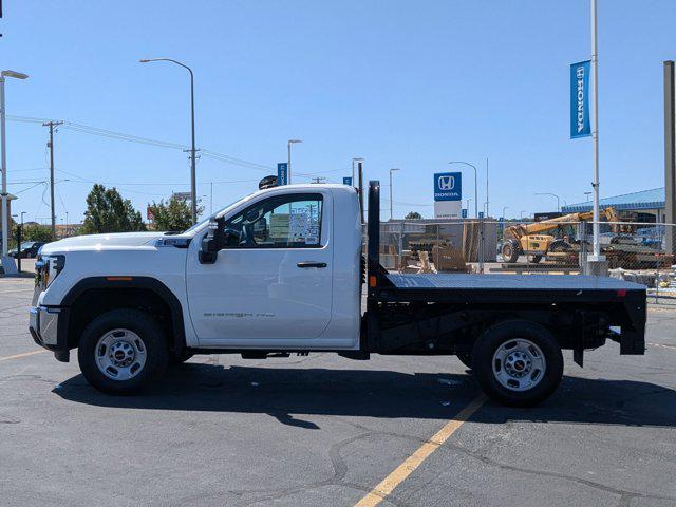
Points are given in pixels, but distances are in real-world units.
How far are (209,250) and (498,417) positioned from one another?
3244mm

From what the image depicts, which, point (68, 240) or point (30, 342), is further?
point (30, 342)

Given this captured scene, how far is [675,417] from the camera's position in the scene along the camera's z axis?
645 cm

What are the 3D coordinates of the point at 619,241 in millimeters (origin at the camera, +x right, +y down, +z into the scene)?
(10203, -440, 24266)

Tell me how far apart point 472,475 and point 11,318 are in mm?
11634

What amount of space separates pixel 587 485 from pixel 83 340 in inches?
195

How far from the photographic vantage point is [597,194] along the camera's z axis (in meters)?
19.2

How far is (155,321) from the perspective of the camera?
23.2ft

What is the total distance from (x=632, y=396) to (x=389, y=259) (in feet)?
47.7

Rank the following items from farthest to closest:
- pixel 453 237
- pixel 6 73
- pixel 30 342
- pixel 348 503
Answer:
pixel 6 73
pixel 453 237
pixel 30 342
pixel 348 503

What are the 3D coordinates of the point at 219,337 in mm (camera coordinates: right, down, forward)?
(-1226, 866, 6906)

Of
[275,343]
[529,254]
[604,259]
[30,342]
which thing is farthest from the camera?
[529,254]

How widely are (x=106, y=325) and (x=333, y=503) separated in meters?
3.61

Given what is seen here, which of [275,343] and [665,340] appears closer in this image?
[275,343]

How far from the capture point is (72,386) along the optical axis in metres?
7.48

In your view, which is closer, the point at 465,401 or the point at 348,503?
the point at 348,503

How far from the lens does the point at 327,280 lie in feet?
22.2

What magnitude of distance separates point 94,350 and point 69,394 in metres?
0.61

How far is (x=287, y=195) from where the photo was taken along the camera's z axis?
6.93m

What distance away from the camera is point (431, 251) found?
71.0 ft

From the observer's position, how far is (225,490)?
4531mm

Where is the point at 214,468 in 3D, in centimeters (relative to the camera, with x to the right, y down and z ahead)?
(-91, 159, 496)

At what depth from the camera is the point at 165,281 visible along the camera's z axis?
269 inches
